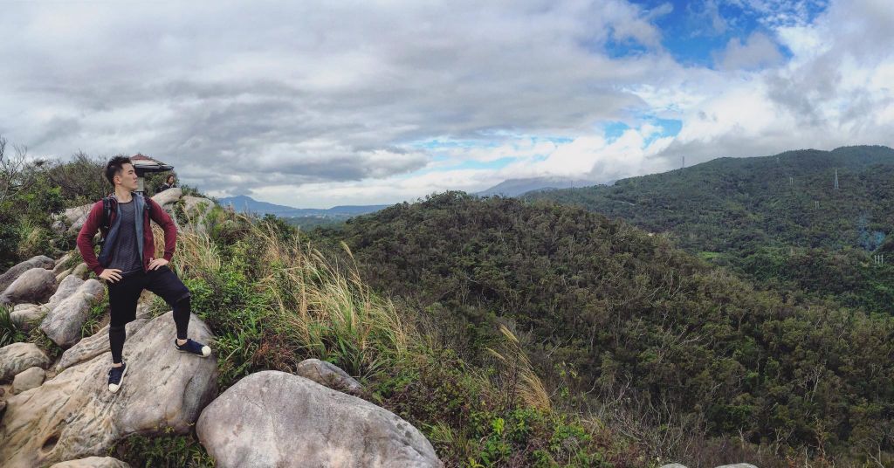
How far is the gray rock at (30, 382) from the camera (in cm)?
404.7
